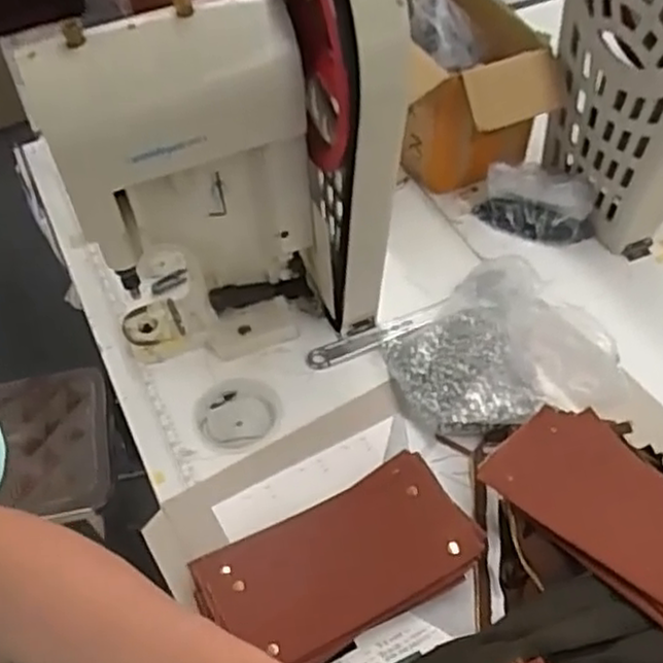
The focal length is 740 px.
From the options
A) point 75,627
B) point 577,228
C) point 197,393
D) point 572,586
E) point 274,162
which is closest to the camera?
point 75,627

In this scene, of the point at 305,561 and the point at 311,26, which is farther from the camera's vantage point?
the point at 311,26

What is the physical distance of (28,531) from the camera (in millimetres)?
423

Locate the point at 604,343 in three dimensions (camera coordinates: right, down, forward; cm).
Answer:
(27.7, 1.8, 76.7)

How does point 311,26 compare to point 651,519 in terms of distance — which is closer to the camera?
point 651,519

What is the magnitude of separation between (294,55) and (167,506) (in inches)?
18.67

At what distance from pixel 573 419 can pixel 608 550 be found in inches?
5.82

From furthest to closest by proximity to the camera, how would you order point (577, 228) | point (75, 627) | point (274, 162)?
point (577, 228)
point (274, 162)
point (75, 627)

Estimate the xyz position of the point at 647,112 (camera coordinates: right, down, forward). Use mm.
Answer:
(358, -238, 902)

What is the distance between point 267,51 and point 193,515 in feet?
1.54

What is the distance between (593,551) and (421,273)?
1.639ft

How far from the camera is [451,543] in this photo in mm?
709

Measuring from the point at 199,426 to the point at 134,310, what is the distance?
0.599ft

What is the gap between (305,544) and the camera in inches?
28.53

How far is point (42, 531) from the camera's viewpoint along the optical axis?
0.43 metres

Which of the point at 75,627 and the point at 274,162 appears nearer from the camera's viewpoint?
the point at 75,627

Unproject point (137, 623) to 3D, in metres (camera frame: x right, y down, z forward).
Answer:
(-0.112, 0.169, 0.405)

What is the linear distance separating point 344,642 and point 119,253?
0.45 m

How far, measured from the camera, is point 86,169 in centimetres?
71.4

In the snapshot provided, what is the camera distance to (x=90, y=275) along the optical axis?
1.03m

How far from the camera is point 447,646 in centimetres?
67.2

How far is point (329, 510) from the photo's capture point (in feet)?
2.47

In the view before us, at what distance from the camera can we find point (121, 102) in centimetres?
69.0
